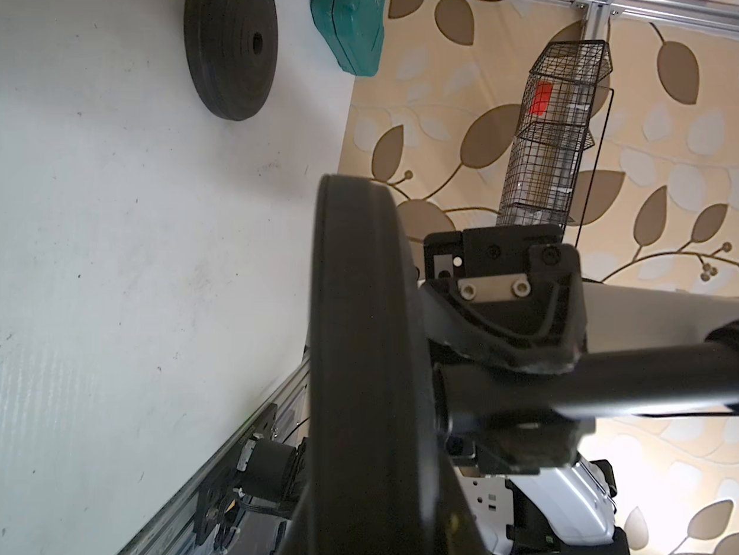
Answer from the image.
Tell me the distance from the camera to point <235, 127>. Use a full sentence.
Looking through the camera, point <235, 127> is about 335 mm away.
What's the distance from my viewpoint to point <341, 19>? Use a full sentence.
The z-distance from the camera to point <341, 19> is 427 mm.
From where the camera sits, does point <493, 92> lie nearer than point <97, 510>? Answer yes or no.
No
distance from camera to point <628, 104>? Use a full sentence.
Point <628, 104> sits 697 mm from the camera.
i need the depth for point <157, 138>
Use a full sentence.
The distance from the camera to point <157, 138> comes out to 251 mm.
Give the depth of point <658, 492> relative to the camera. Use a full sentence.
Measured from the camera, point <658, 492> is 778 mm away.
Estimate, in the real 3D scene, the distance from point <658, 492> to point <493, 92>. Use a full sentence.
Taking depth into account, point <658, 492> and point <493, 92> are 798 mm apart.
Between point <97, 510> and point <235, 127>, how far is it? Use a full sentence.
The straight-line distance between point <235, 127> and point <97, 510> is 279 mm.
